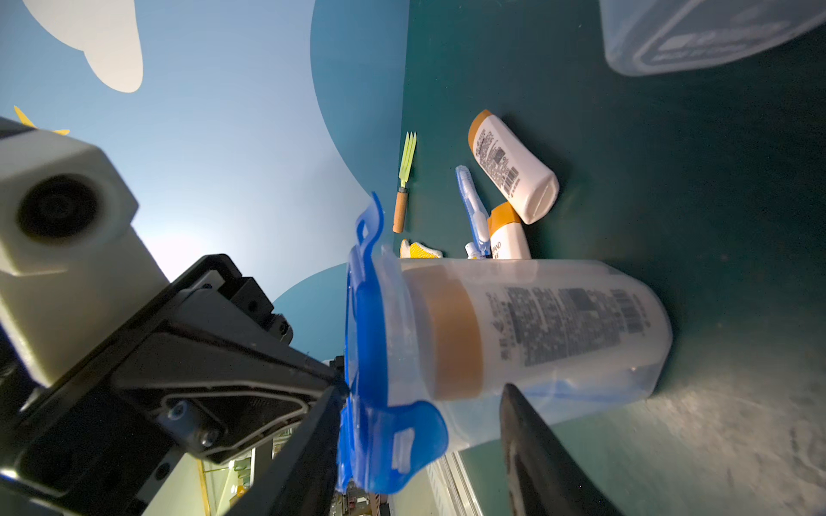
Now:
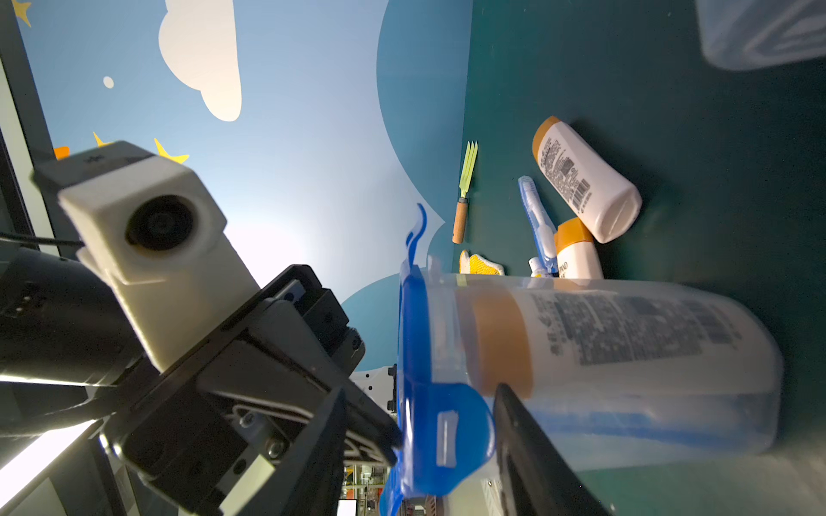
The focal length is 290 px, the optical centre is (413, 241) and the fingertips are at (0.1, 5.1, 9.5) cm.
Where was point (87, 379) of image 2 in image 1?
out of view
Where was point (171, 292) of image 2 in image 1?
[68, 285]
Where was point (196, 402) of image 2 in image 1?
[111, 404]
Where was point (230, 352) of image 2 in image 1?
[150, 346]
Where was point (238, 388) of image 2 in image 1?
[168, 377]
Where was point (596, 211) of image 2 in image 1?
[523, 195]
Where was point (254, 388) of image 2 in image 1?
[187, 374]
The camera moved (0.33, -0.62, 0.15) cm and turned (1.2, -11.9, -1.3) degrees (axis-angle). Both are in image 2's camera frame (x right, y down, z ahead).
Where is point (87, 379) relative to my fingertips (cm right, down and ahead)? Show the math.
Same point in image 1: out of view, so can't triangulate
Estimated depth ≈ 15.1 cm
Right of the camera ≈ -17.0 cm
Down from the camera ≈ 6.7 cm
From the fingertips = (right, down, depth) − fingertips = (-17.0, 6.7, 15.1) − (0.1, 5.1, 9.5) = (-17.1, 1.6, 5.6) cm
Is that point where the fingertips would close? no
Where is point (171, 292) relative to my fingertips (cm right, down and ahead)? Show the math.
Same point in image 1: (68, 285)
Lens distortion: small, but non-square pixels can throw off triangulation
Estimated depth ≈ 12.1 cm
Right of the camera ≈ -10.2 cm
Down from the camera ≈ 2.0 cm
From the fingertips = (right, down, depth) − fingertips = (-10.2, 2.0, 12.1) − (0.1, 5.1, 9.5) = (-10.3, -3.1, 2.6) cm
Is that point where the fingertips would close? no
